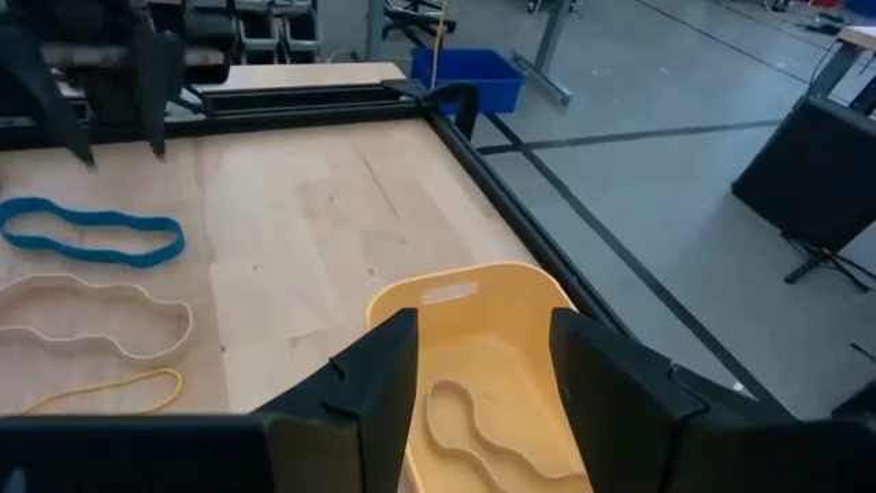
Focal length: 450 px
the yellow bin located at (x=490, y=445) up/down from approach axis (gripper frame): 17.6 cm down.
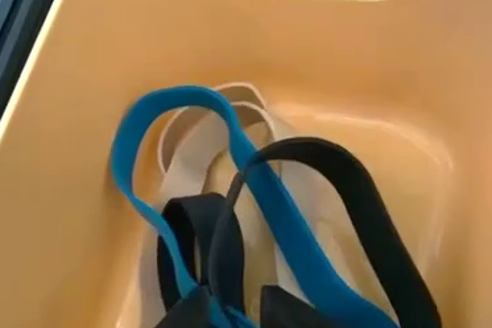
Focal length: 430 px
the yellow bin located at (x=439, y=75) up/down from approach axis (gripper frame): 5.4 cm up.
